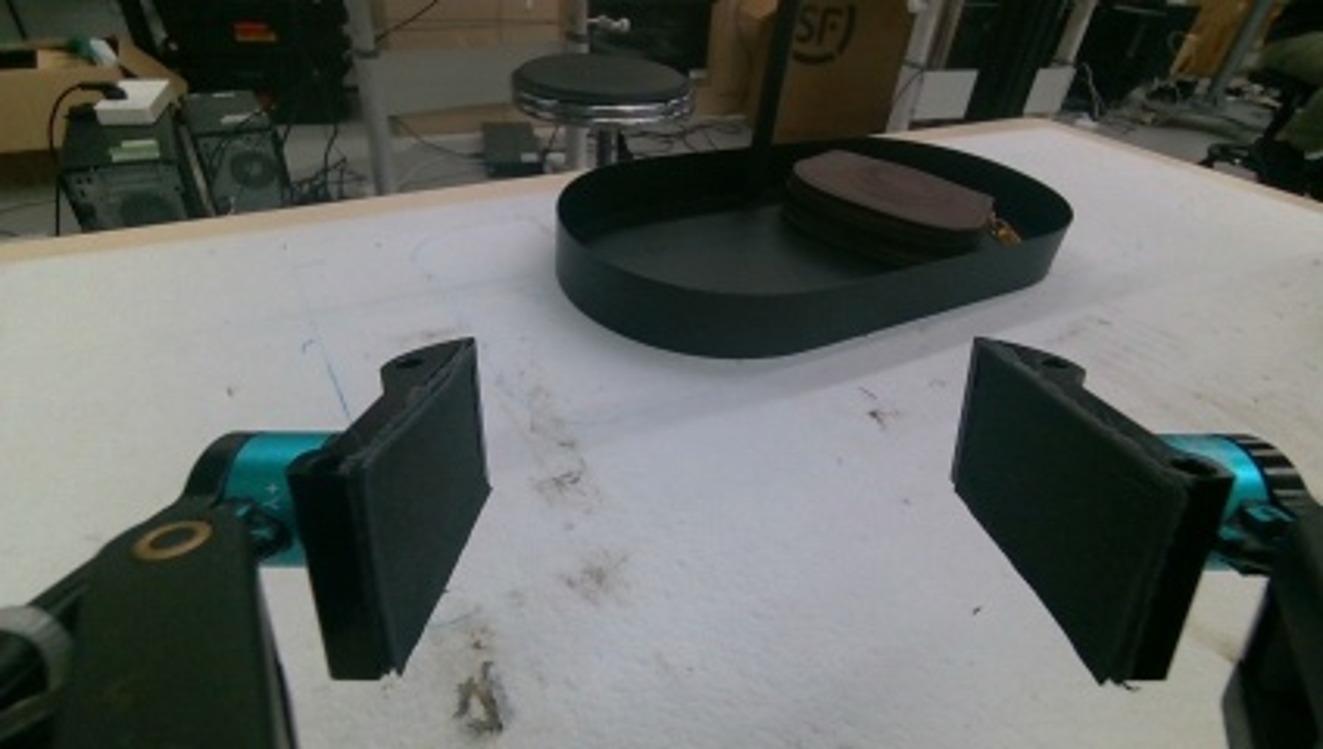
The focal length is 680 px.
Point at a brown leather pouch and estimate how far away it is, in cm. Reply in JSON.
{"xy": [875, 207], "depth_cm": 34.6}
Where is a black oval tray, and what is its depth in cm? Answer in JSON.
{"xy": [688, 266], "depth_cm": 33.8}
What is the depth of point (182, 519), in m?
0.066
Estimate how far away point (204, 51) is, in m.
2.090
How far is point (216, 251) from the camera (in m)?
0.319
